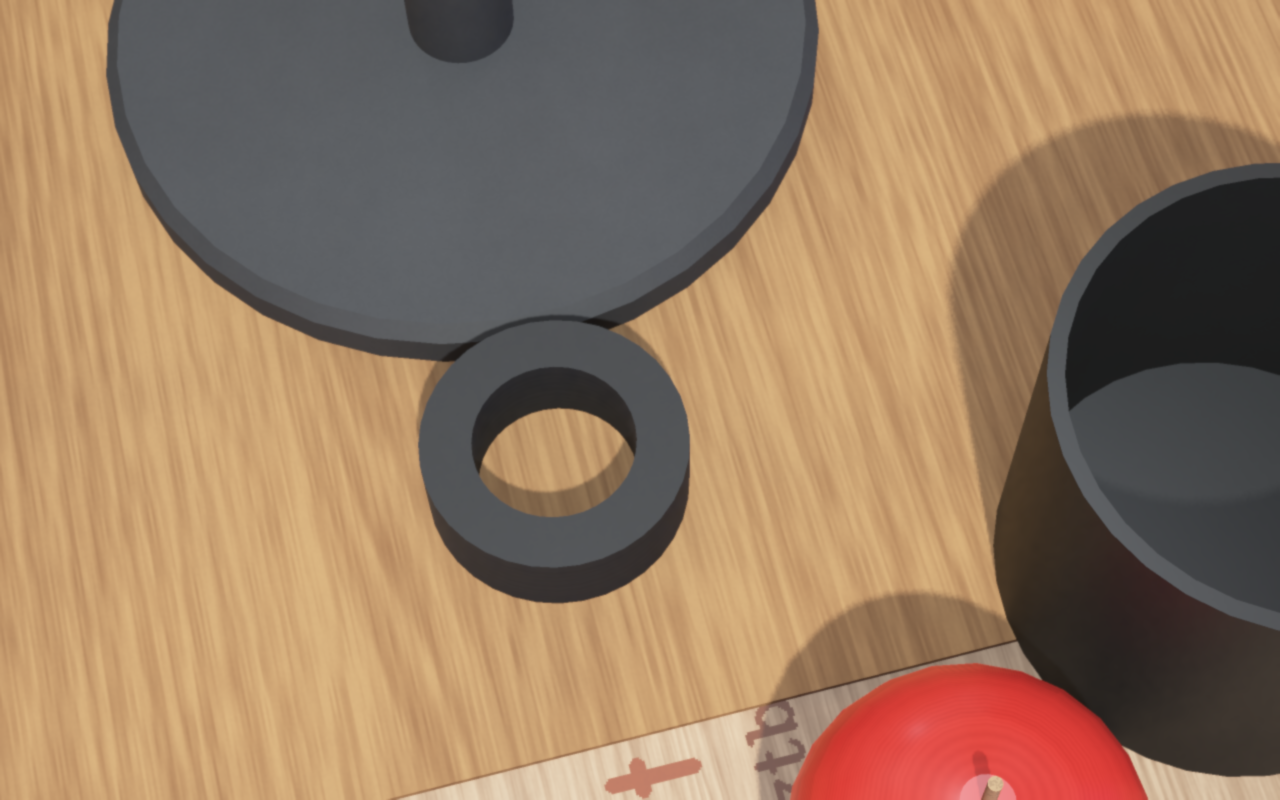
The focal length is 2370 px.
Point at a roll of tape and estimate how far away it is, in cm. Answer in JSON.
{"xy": [526, 387], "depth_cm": 46.9}
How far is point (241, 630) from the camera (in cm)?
46.1
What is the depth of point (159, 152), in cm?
49.2
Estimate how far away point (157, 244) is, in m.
0.499
